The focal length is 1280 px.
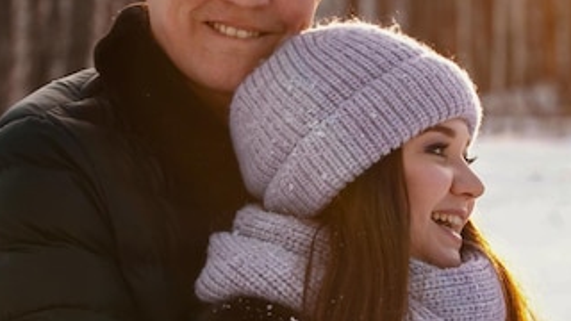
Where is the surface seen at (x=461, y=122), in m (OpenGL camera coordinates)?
(0.30, 0.07, -2.17)

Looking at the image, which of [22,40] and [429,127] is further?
[22,40]

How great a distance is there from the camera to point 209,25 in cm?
236

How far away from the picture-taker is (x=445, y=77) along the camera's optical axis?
2143mm

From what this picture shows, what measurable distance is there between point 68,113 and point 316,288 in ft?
1.74

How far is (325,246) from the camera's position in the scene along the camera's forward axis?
6.65ft

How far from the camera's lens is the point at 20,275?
1.99 m

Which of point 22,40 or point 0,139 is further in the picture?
point 22,40

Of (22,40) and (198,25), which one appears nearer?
(198,25)

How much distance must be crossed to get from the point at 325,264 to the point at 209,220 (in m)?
0.29

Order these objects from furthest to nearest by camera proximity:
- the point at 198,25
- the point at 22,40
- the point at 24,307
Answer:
the point at 22,40, the point at 198,25, the point at 24,307

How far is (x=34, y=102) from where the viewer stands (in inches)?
85.8

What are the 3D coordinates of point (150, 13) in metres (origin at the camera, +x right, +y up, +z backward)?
(-0.26, 0.28, -2.42)

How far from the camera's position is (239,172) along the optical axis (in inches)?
90.2

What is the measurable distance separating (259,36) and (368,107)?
40 cm

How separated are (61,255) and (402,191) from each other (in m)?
0.55

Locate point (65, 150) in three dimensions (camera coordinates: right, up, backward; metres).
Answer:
(-0.36, 0.02, -2.08)

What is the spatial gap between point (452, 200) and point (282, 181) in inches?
11.3

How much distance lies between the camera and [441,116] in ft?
6.95

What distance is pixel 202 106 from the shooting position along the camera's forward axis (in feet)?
7.64

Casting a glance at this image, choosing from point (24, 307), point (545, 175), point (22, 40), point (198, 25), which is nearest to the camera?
point (24, 307)

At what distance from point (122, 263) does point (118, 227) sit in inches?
2.3

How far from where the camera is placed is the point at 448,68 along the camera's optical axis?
2161mm
